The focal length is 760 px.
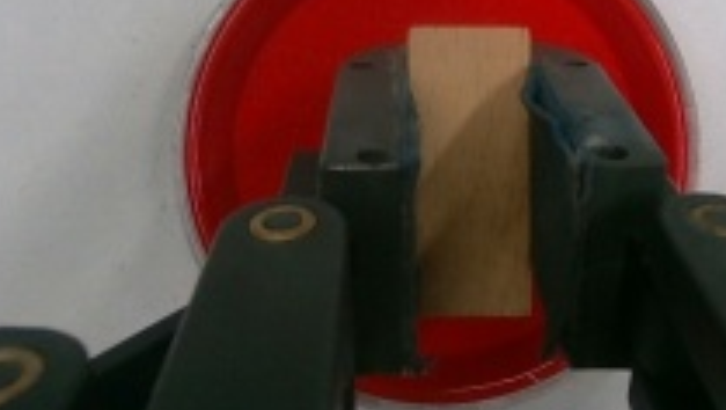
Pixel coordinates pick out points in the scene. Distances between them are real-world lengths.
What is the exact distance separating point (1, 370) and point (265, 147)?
0.193ft

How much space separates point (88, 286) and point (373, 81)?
6.7cm

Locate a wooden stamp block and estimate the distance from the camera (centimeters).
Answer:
(470,168), 9.8 centimeters

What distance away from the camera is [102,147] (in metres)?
0.132

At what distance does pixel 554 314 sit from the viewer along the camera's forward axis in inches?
3.51

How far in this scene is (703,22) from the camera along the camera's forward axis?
0.402 feet

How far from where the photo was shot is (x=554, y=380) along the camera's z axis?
12.6 centimetres

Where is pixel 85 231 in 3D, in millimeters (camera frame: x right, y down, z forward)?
(-47, 4, 133)

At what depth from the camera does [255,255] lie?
2.89 inches

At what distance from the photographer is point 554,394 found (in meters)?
0.126

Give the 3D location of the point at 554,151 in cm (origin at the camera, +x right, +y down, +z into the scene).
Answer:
(2.2, -0.6, 8.7)

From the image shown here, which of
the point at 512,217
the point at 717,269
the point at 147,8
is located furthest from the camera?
the point at 147,8

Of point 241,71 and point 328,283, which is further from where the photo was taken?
point 241,71

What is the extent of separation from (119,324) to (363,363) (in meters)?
0.062

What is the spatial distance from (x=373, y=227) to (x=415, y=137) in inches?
0.47

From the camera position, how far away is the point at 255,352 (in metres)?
0.061

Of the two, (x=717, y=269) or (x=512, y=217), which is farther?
(x=512, y=217)

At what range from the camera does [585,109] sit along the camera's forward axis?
0.087 m
